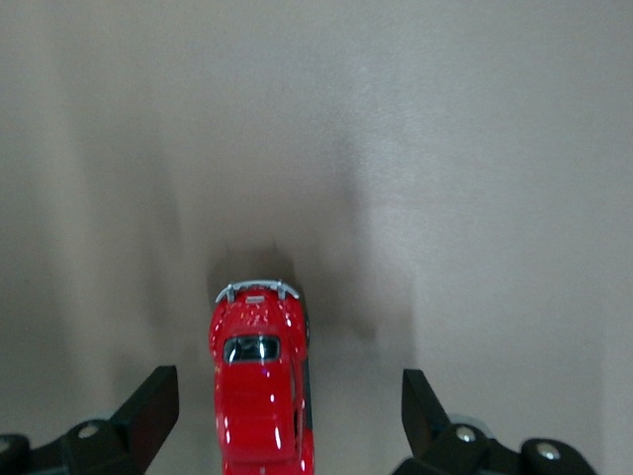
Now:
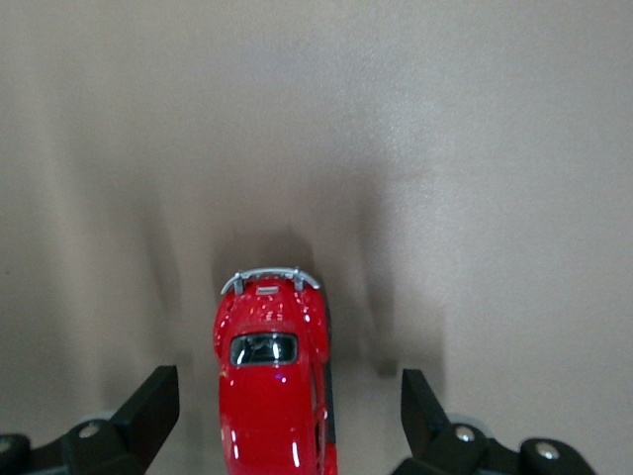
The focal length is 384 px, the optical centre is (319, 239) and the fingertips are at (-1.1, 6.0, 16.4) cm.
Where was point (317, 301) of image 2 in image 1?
[297, 308]
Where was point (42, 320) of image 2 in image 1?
[48, 320]
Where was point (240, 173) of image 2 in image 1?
[232, 193]
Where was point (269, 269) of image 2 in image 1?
[257, 281]
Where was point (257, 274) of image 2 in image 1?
[246, 285]
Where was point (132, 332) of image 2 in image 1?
[133, 332]
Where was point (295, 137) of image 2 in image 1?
[281, 155]
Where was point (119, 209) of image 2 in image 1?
[122, 218]
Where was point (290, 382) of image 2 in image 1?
[274, 376]
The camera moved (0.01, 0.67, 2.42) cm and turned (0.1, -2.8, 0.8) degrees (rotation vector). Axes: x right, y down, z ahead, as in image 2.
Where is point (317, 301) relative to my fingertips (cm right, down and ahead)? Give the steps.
Same point in image 1: (297, 308)
Lens distortion: small
Corrected for the turn = (297, 308) rotated by (-0.1, 2.8, -0.8) degrees = (317, 309)
Shift in y = 309 - 301 = 8 px, too small to triangulate
Depth by eye ≈ 14.4 cm
Right of the camera = (x - centre x) * depth / focal length = (317 - 319) * 14.4 / 384 = -0.1 cm
Down from the camera = (y - centre y) * depth / focal length = (301 - 239) * 14.4 / 384 = 2.3 cm
Offset = (right, down, depth) - fingertips = (-0.1, 2.3, 14.4) - (-1.1, 6.0, 16.4) = (1.0, -3.7, -2.0) cm
Between the fingers? no
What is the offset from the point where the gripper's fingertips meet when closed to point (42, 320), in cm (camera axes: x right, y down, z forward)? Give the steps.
Same point in image 1: (48, 320)
Lens distortion: small
Corrected for the turn = (48, 320) rotated by (-0.1, 2.8, -0.8) degrees = (76, 322)
Shift in x = 76 - 42 = 34 px
Pixels from centre = 76 - 319 = -243 px
Depth = (focal length * move right - pixels from centre * move ahead) / shift = (384 * 0.01 - (-243) * 2.42) / 34 = (3.84 - (-588.06)) / 34 = 591.9 / 34 = 17.4 cm
Right of the camera ≈ -12.7 cm
Down from the camera ≈ 3.7 cm
Offset = (right, down, depth) - fingertips = (-12.7, 3.7, 17.4) - (-1.1, 6.0, 16.4) = (-11.6, -2.3, 1.0) cm
Between the fingers? no
